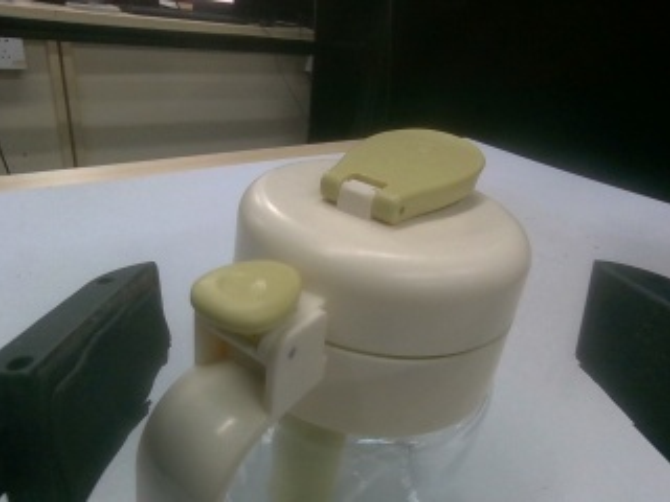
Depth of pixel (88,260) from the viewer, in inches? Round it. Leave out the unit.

11

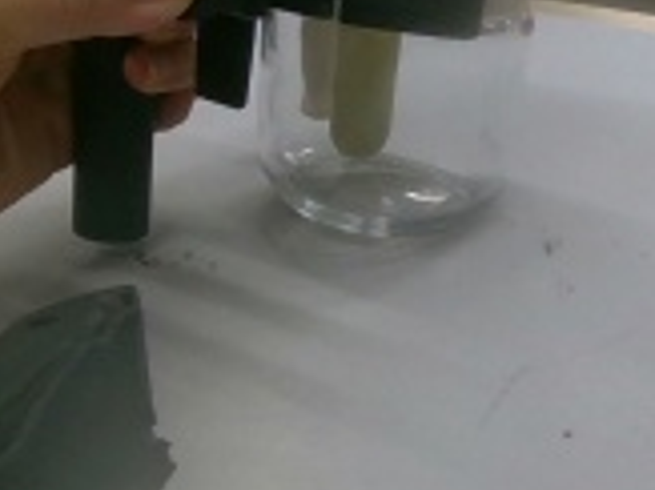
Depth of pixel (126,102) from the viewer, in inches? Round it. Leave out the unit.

11

